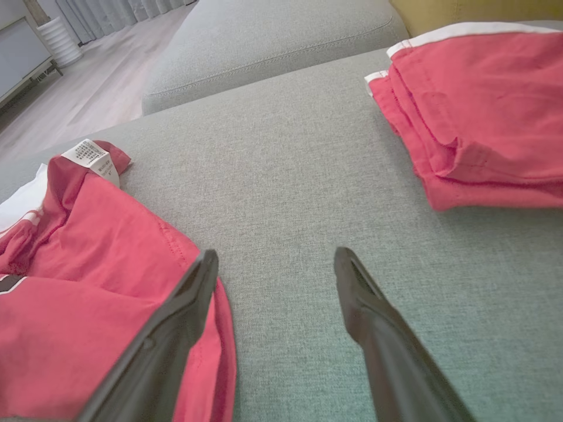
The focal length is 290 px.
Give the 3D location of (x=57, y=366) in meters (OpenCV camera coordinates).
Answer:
(-0.124, 0.086, 0.146)

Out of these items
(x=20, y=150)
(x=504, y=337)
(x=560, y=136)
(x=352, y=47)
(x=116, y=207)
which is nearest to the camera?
(x=504, y=337)

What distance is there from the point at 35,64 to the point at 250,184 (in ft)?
10.353

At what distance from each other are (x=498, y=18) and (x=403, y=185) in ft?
1.433

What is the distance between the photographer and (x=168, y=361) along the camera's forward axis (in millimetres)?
65

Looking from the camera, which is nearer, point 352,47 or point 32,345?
point 32,345

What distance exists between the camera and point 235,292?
17.7 centimetres

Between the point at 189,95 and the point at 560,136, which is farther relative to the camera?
the point at 189,95

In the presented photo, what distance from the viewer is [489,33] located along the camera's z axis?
218 millimetres

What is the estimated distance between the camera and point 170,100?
0.599 m

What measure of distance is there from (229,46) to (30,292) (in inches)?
22.26

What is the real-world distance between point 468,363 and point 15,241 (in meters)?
0.337

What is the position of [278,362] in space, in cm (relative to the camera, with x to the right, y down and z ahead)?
(-0.2, 8.1, 14.8)

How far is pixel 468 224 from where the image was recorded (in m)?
0.173

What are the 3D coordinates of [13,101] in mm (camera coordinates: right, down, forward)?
(-2351, -966, 2444)

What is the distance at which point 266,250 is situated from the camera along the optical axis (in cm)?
19.1

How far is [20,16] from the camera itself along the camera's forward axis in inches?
89.23

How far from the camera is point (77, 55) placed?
288.0 centimetres

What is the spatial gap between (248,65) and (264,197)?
433mm

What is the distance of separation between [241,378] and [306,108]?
24.8cm

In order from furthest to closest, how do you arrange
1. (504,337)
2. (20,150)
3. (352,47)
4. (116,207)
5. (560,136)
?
(20,150)
(352,47)
(116,207)
(560,136)
(504,337)

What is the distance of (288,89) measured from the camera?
13.54 inches

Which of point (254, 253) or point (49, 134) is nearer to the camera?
point (254, 253)
